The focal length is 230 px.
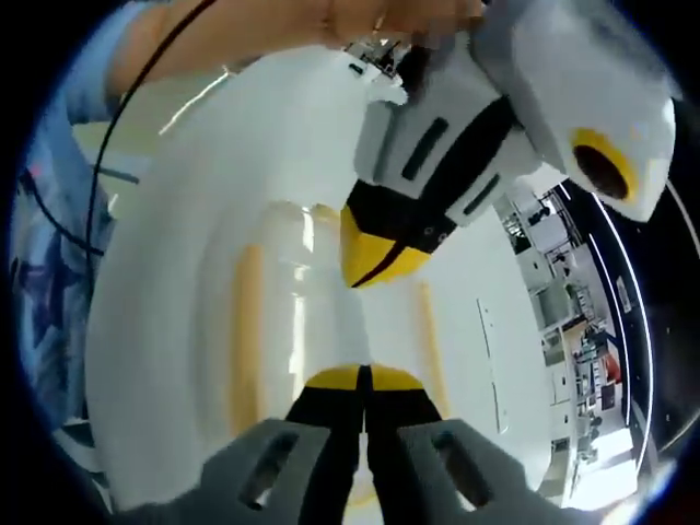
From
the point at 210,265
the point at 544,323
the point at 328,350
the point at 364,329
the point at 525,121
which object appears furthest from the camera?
the point at 544,323

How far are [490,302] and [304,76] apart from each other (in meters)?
0.77

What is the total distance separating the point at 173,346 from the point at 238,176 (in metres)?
0.19

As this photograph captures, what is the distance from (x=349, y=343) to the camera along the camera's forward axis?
21.9cm

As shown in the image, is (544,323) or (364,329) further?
(544,323)

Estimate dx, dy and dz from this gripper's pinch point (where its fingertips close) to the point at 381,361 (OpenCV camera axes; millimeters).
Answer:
(8, 47, 103)

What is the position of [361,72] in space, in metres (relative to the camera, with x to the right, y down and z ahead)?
(-0.007, -0.901, 0.799)

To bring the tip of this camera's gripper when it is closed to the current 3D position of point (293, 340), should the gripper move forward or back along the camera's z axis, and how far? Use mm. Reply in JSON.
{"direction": "forward", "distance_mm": 59}

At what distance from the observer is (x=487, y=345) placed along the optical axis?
0.39m

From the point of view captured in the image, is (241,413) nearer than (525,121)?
No

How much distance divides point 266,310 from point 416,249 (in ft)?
0.45

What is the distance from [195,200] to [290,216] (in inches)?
4.25

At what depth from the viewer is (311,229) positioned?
0.831 feet

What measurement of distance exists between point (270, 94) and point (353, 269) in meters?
0.43

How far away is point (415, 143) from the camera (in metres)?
0.07

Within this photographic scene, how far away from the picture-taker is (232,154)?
0.22 metres

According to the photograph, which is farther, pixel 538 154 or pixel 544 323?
pixel 544 323

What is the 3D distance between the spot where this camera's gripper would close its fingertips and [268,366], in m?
0.10

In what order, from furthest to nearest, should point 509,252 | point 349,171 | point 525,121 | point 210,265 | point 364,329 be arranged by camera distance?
point 509,252 → point 349,171 → point 364,329 → point 210,265 → point 525,121

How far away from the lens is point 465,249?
50.7 centimetres

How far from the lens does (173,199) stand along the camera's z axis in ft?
0.53

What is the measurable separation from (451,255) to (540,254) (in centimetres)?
224.4

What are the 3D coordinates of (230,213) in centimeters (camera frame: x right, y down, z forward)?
(-13.1, -5.1, 19.7)

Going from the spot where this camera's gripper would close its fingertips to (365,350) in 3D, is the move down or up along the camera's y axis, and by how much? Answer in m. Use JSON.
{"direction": "down", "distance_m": 0.032}

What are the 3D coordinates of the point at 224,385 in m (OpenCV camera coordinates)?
(-0.104, 0.091, 0.134)

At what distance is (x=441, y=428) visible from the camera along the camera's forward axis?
55mm

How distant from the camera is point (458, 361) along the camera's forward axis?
1.032 feet
